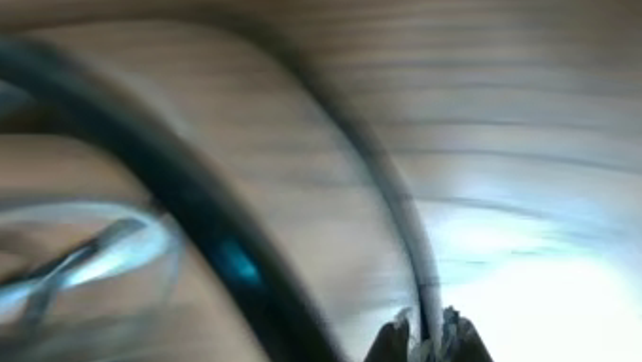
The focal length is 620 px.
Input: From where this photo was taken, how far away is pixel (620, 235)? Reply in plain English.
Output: From the viewpoint of this photo, pixel (620, 235) is 14.9cm away.
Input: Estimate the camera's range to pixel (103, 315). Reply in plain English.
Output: The camera's distance to pixel (103, 315) comes out to 23.2cm.
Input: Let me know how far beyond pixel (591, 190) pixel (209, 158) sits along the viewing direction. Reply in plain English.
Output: In this image, pixel (209, 158) is behind pixel (591, 190) by roughly 4.5cm.
